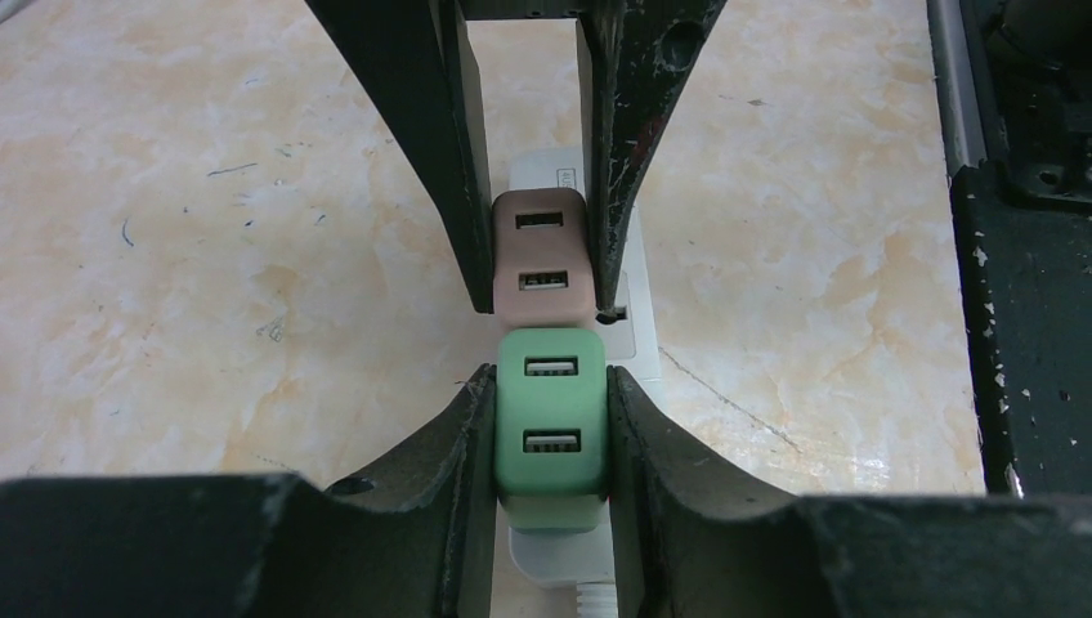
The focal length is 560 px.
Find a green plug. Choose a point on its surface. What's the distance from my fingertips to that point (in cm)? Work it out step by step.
Where the fingertips would meet: at (555, 381), depth: about 14.9 cm
Green plug: at (550, 431), depth: about 12.1 cm
Ahead = object depth - fingertip depth = 12.1 - 14.9 = -2.8 cm
Right of the fingertips: about -0.1 cm
Down from the fingertips: about 0.7 cm
Distance = sqrt(ahead^2 + right^2 + down^2) = sqrt((-2.8)^2 + (-0.1)^2 + 0.7^2) = 2.9 cm
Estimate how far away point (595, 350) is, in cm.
13.1
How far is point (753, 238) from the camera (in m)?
0.236
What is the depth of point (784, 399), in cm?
20.1
